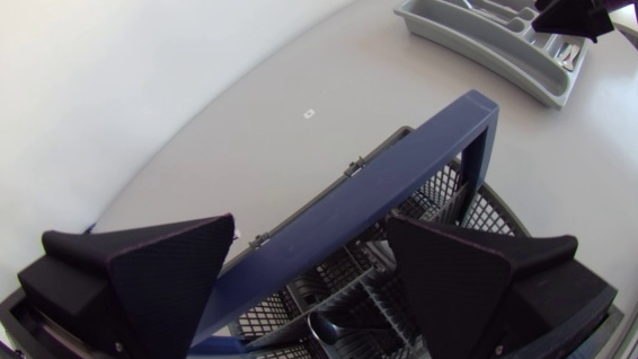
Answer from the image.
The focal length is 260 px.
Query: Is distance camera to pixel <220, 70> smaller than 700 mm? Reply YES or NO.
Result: YES
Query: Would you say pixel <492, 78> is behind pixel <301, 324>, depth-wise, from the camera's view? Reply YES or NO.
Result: YES
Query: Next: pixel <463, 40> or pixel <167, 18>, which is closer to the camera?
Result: pixel <463, 40>
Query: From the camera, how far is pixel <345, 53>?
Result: approximately 472 mm
